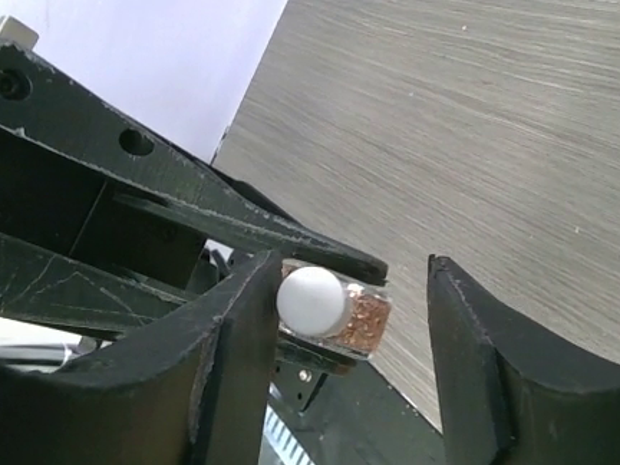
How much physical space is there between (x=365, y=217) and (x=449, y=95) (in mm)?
130

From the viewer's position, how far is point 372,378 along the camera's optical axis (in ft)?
1.516

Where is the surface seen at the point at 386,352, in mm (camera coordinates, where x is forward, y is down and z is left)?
(457, 97, -63)

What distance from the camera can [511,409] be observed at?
0.224 ft

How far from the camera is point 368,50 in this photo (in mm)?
551

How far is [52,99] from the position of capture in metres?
0.152

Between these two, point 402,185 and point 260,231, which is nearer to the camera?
point 260,231

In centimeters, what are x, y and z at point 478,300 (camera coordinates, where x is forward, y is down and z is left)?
(10.7, 1.3, -3.3)

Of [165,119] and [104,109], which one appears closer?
[104,109]

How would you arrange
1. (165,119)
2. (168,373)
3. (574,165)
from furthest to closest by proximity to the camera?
(165,119) → (574,165) → (168,373)

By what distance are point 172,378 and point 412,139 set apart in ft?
1.429

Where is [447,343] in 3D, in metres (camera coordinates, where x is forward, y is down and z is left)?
(0.117, 0.023, -0.029)

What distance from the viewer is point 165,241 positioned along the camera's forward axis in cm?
20.5

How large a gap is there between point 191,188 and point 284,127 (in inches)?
18.81

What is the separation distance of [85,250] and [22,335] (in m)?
0.315

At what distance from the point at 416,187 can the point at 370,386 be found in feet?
0.552

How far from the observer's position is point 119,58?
688 millimetres

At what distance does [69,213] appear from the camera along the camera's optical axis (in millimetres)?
178

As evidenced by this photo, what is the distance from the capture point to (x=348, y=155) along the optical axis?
541 millimetres

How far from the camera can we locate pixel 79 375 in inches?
2.80

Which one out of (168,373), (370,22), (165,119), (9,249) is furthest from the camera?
(165,119)

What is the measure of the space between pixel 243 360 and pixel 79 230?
9.5 centimetres

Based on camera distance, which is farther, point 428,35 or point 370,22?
point 370,22
